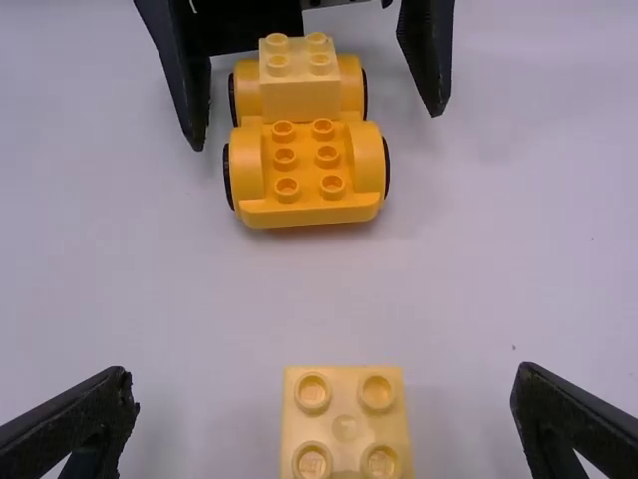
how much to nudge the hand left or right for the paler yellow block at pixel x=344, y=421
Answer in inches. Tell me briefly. 0.2 inches right, approximately.
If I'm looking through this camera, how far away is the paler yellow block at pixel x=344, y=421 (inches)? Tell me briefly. 3.8 inches, roughly.
